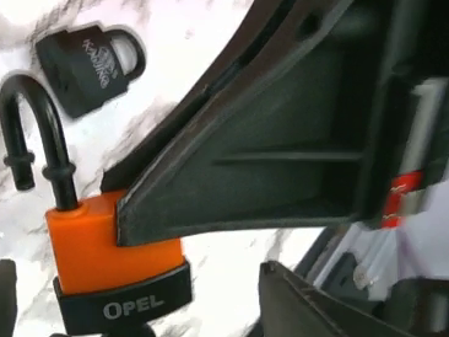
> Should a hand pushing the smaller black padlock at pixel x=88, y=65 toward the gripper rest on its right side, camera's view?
no
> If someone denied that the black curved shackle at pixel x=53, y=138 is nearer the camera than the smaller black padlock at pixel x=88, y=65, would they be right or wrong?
wrong
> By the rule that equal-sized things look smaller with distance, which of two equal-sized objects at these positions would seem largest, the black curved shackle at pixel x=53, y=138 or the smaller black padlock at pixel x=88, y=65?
the black curved shackle
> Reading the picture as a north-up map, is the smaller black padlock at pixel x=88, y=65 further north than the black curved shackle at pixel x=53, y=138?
yes
